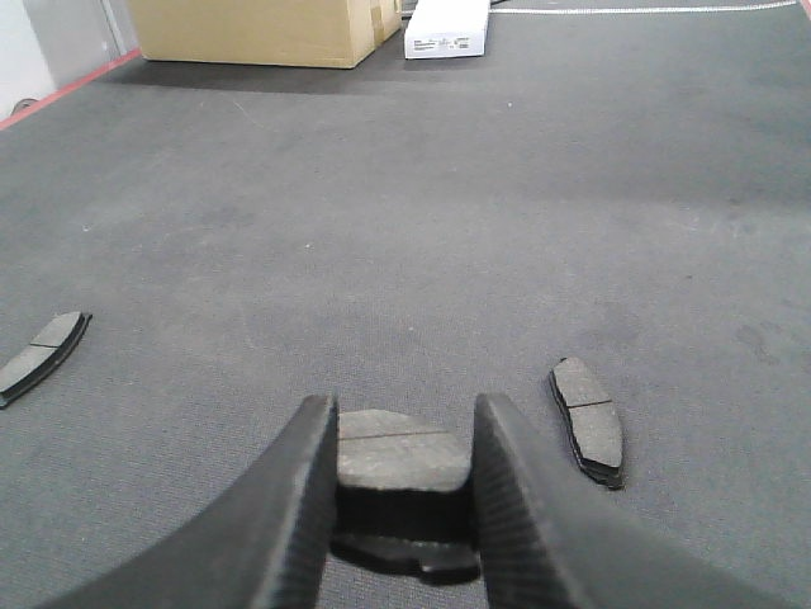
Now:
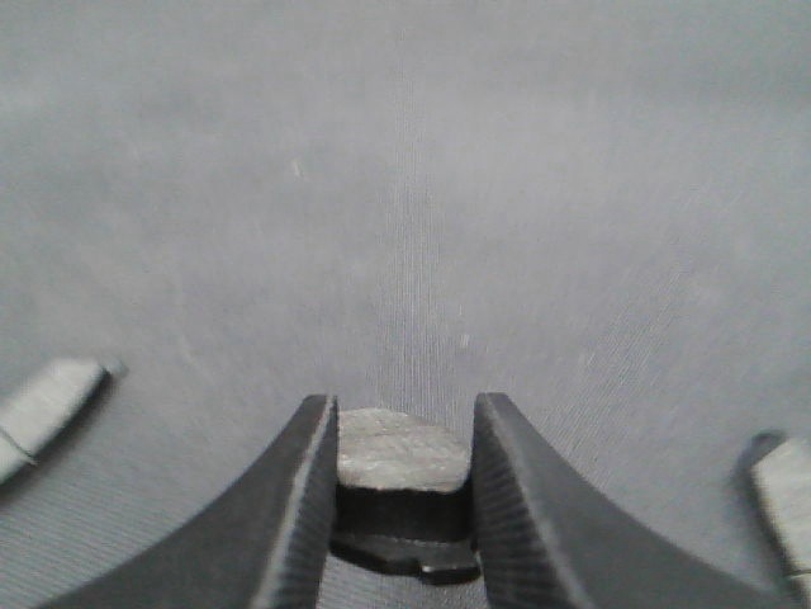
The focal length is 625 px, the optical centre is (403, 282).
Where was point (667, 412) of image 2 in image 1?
[519, 355]
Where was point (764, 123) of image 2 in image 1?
[593, 212]
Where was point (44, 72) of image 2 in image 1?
[133, 196]
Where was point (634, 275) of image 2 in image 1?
[507, 293]
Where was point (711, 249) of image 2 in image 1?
[552, 278]
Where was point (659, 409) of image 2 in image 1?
[515, 354]
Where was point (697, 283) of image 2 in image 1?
[542, 295]
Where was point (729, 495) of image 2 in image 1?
[546, 388]
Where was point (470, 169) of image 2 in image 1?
[415, 242]
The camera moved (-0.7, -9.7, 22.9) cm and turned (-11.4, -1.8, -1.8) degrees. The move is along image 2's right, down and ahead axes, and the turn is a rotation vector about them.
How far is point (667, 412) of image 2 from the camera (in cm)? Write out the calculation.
In image 1: (519, 355)
Lens distortion: small
With the camera's turn undone = (519, 355) rotated by (11.4, 1.8, 1.8) degrees = (539, 234)
Shift in y = 234 − 412 = -178 px
Pixels from centre = 234 − 282 = -48 px
Depth = (focal length × move down − pixels from centre × move ahead) / shift = (625 × (-9.7) − (-48) × 22.9) / (-178) = (-6062.5 − (-1099.2)) / (-178) = -4963.3 / (-178) = 27.9 cm
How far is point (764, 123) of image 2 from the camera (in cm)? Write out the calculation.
In image 1: (593, 212)
Lens distortion: small
With the camera's turn undone = (593, 212) rotated by (11.4, 1.8, 1.8) degrees = (628, 87)
Shift in x = 628 − 764 = -136 px
Pixels from centre = 628 − 403 = 225 px
Depth = (focal length × move right − pixels from centre × move ahead) / shift = (625 × (-0.7) − 225 × 22.9) / (-136) = (-437.5 − 5152.5) / (-136) = -5590 / (-136) = 41.1 cm
